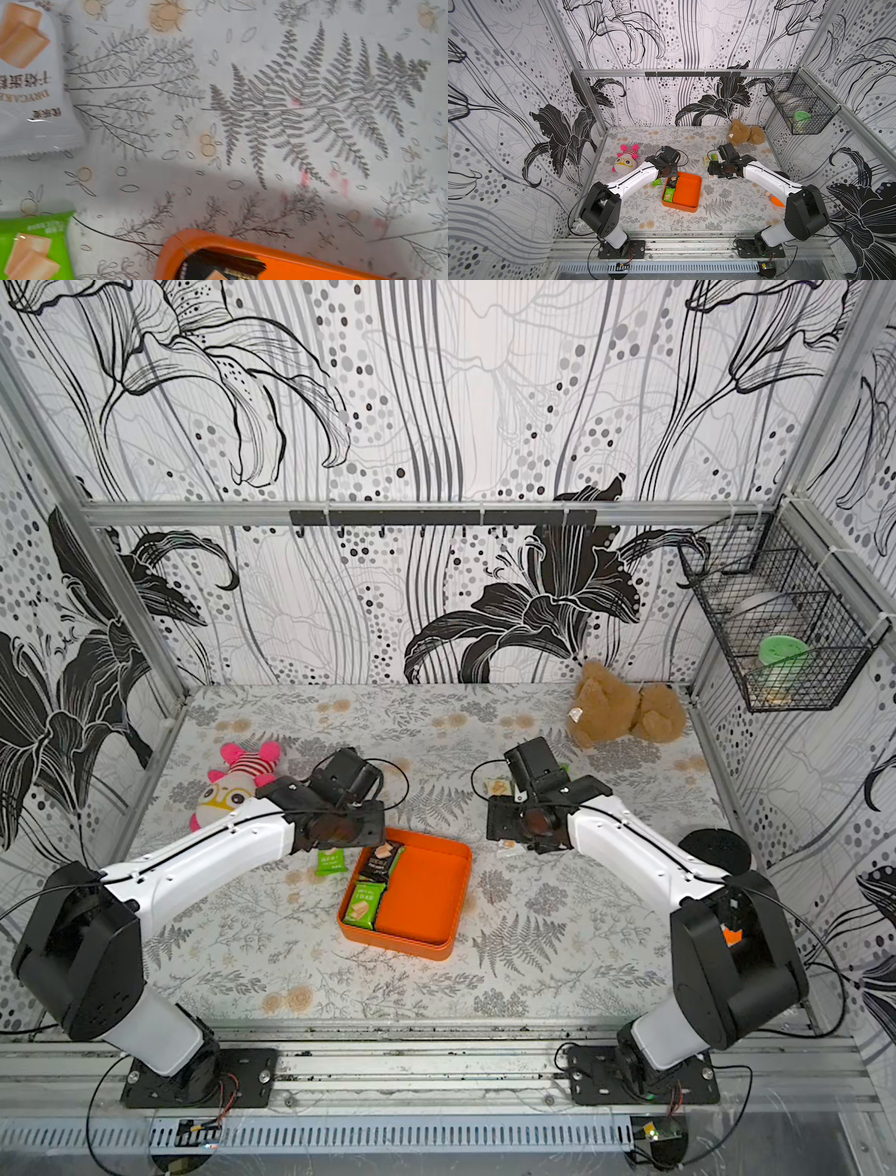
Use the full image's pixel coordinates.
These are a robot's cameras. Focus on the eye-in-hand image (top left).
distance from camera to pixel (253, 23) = 22.6 centimetres
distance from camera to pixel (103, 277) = 17.8 centimetres
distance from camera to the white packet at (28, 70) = 17.2 centimetres
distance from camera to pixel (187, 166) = 20.0 centimetres
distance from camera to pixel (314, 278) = 20.8 centimetres
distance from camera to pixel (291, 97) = 22.5 centimetres
